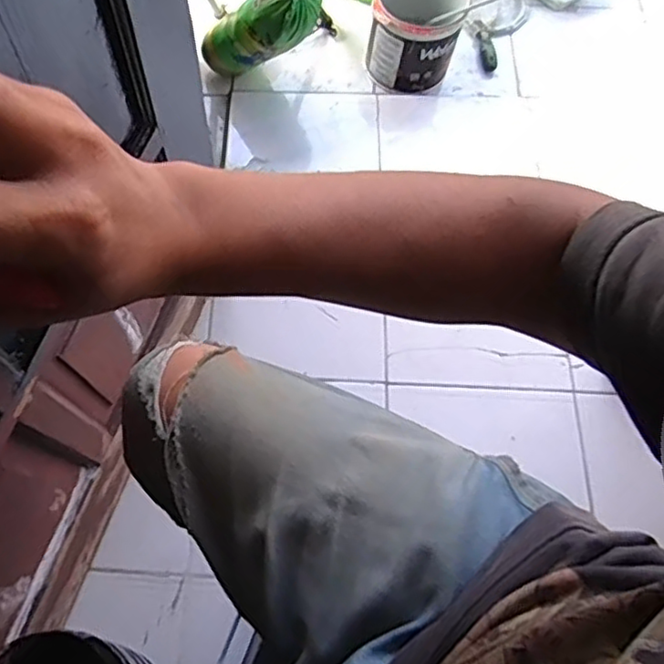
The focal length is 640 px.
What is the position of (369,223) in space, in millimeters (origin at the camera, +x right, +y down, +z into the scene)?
(16, -49, 283)

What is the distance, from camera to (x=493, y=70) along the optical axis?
1.330 metres

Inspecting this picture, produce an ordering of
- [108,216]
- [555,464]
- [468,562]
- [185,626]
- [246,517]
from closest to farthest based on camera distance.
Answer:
[108,216] < [468,562] < [246,517] < [185,626] < [555,464]

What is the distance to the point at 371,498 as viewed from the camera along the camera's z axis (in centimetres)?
44.9

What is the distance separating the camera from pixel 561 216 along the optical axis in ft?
0.982

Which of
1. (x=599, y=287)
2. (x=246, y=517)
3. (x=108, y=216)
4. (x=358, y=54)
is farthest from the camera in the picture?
(x=358, y=54)

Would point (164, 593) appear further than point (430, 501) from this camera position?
Yes

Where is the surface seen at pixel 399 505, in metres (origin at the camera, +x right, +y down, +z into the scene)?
(0.043, 0.113, 0.446)

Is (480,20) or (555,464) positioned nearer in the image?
(555,464)

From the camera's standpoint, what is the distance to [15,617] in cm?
71.7

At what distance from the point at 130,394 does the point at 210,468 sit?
4.09 inches

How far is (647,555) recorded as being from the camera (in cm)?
44.6

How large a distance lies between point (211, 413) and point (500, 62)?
114.0cm

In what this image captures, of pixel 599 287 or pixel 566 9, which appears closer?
pixel 599 287

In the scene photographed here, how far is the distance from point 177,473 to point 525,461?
70.2 centimetres

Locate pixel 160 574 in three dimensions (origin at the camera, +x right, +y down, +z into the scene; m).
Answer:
(-0.251, 0.346, 0.939)

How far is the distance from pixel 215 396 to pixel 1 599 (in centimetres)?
37.8

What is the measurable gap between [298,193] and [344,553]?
271mm

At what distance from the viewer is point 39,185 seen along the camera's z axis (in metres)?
0.161

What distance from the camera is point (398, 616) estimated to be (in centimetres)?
42.1

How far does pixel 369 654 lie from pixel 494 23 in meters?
1.342

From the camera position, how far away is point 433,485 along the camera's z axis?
0.455 m

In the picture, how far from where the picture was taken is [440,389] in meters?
1.058
